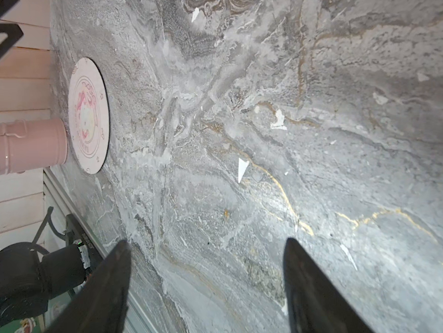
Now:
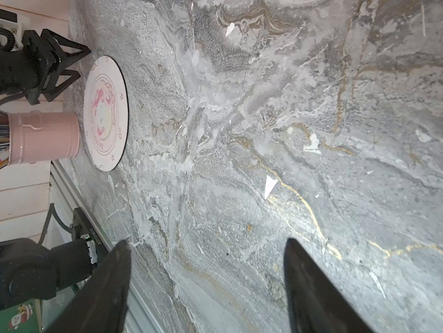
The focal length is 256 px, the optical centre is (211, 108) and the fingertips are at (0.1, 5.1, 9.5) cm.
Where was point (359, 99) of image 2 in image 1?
[318, 68]
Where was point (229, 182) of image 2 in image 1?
[204, 170]
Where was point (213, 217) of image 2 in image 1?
[193, 208]
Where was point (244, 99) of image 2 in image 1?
[213, 84]
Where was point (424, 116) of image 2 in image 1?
[379, 78]
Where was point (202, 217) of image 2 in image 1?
[183, 208]
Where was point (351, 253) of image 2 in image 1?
[322, 227]
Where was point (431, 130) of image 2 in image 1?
[387, 91]
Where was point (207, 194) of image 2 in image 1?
[185, 185]
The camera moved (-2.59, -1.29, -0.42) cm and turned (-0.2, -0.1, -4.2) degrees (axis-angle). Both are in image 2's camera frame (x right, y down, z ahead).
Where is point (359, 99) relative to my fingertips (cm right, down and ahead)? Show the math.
Match in image 1: (318, 68)
Lens distortion: small
With the camera's turn undone = (318, 68) rotated by (0.2, 0.1, 4.2) degrees = (321, 75)
Parallax in x = 321 - 359 = -38 px
Pixels from centre = 321 - 211 = 110 px
Depth = (focal length · move right - pixels from centre · move ahead) / parallax = (256 · (-2.59) - 110 · (-0.42)) / (-38) = (-663.04 - (-46.2)) / (-38) = -616.84 / (-38) = 16.2 cm
Right of the camera = (x - centre x) · depth / focal length = (359 - 211) · 16.2 / 256 = 9.4 cm
Down from the camera = (y - centre y) · depth / focal length = (99 - 108) · 16.2 / 256 = -0.6 cm
Offset = (right, down, depth) - fingertips = (9.4, -0.6, 16.2) - (0.1, 5.1, 9.5) = (9.3, -5.7, 6.7) cm
Between the fingers? no
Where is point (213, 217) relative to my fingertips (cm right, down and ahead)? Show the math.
Match in image 1: (193, 208)
Lens distortion: small
With the camera's turn undone = (193, 208) rotated by (0.2, 0.1, 4.2) degrees = (186, 205)
Parallax in x = 186 - 213 = -27 px
Pixels from centre = 186 - 211 = -25 px
Depth = (focal length · move right - pixels from centre · move ahead) / parallax = (256 · (-2.59) - (-25) · (-0.42)) / (-27) = (-663.04 - 10.5) / (-27) = -673.54 / (-27) = 24.9 cm
Right of the camera ≈ 0.2 cm
Down from the camera ≈ 10.0 cm
Offset = (right, down, depth) - fingertips = (0.2, 10.0, 24.9) - (0.1, 5.1, 9.5) = (0.1, 4.9, 15.4) cm
Between the fingers? no
